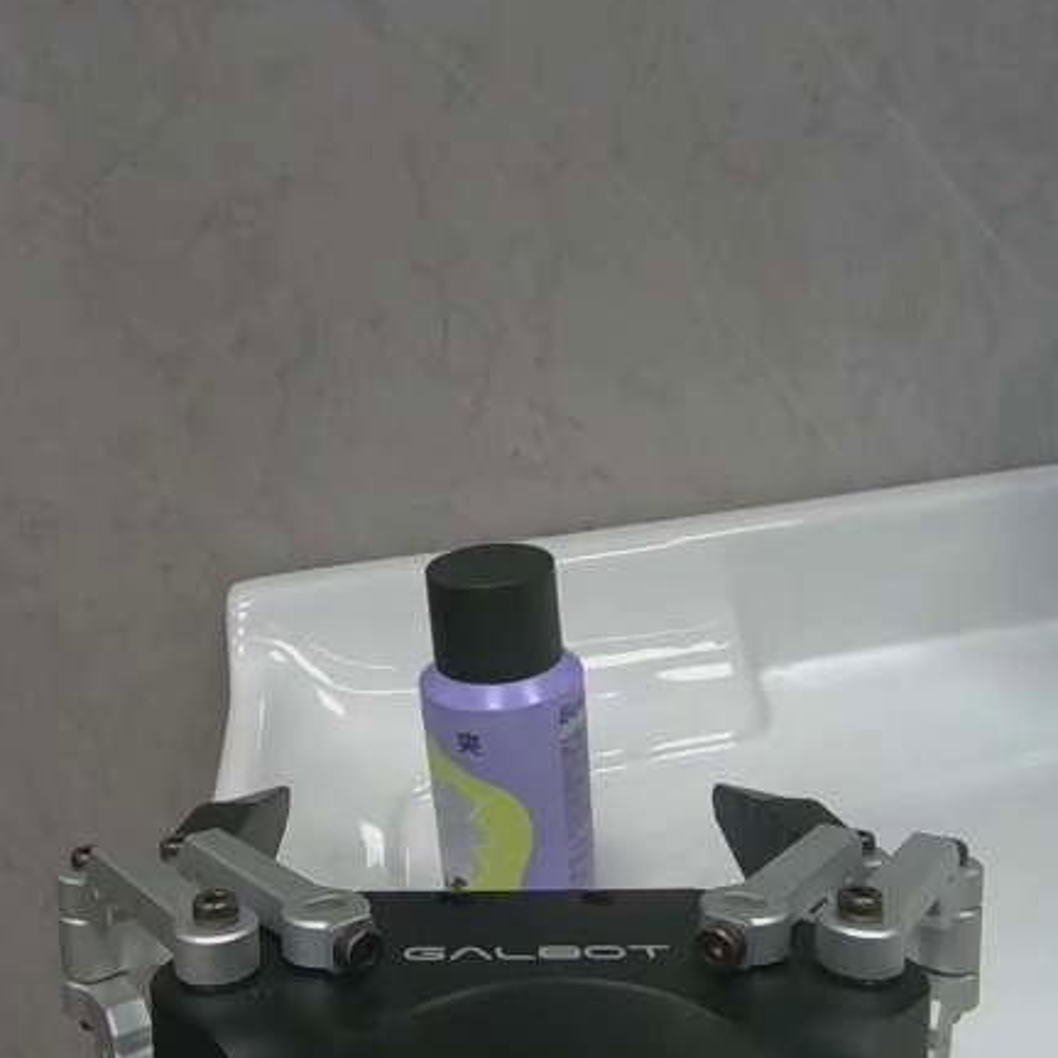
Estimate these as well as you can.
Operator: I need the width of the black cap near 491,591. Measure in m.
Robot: Maybe 0.031 meters.
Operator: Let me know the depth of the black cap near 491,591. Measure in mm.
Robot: The camera is 233 millimeters from the black cap near 491,591.
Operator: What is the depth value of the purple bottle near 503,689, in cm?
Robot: Somewhere near 23.9 centimeters.
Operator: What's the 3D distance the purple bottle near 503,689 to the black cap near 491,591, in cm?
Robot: Estimated: 2.5 centimeters.
